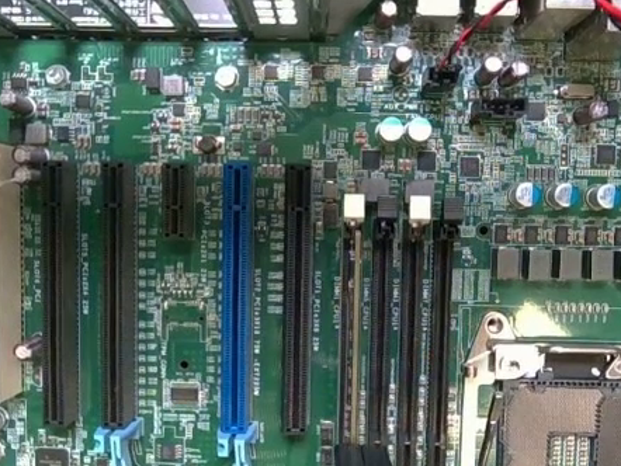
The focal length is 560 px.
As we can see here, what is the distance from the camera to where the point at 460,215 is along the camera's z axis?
170 millimetres

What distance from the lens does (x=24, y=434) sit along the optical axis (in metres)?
0.196

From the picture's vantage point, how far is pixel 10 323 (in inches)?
7.37

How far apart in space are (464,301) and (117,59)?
0.479ft

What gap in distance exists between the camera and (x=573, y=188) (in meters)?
0.181

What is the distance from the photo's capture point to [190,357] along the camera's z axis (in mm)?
194

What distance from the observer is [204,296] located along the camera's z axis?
0.634ft

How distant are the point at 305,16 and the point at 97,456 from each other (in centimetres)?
16.6

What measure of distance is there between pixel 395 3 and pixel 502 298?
106 millimetres

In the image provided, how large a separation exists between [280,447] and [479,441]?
7.0cm

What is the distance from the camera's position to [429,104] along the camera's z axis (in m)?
0.190

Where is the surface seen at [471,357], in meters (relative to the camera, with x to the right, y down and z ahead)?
(0.056, 0.043, 0.189)

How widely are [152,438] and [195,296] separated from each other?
5.4 cm

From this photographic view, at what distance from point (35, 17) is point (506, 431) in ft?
0.709

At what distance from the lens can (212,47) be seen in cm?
19.2

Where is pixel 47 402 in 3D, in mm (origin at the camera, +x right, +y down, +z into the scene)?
(-91, 58, 189)

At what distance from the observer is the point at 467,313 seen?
0.189m

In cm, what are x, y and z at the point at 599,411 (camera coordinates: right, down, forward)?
(10.0, 6.2, 18.7)
